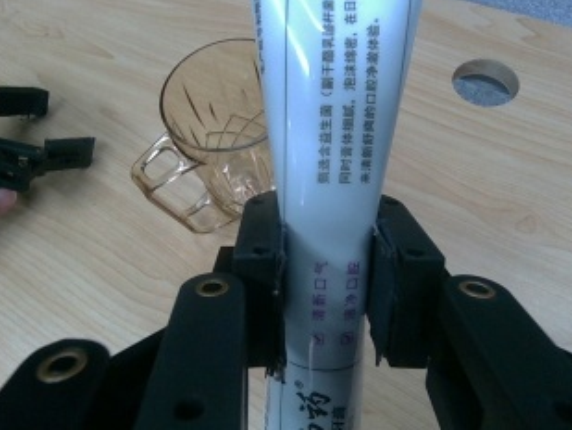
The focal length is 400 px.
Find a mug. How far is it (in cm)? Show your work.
Location: (193, 101)
Edges: (186, 58), (209, 231)
Size in the image = √((209 - 186)² + (231 - 58)²) = 175 px
Physical size ≈ 11.7 cm
Depth = focal length × physical size / size in the image = 400 × 11.7 / 175 = 26.7 cm
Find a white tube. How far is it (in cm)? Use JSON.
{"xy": [334, 28], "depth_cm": 7.1}
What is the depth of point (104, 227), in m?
0.303
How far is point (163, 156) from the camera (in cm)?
22.1
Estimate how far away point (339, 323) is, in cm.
9.0
